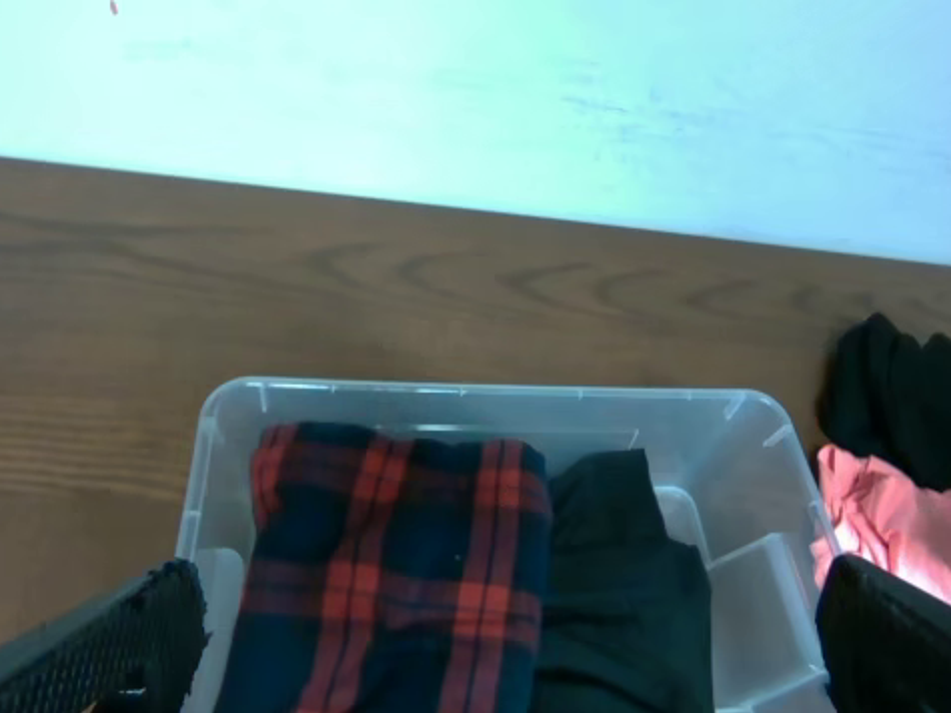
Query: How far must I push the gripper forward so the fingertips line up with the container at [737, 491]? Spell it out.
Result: Thirty-three centimetres
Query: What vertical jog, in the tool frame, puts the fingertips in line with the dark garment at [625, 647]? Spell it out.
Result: Twenty-eight centimetres down
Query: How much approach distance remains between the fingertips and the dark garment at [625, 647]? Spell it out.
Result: Twenty-three centimetres
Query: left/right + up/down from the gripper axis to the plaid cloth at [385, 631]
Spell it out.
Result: Six centimetres to the left / twenty centimetres down
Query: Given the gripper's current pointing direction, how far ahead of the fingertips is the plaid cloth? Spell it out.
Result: Seventeen centimetres
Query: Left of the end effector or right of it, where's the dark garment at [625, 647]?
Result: Right
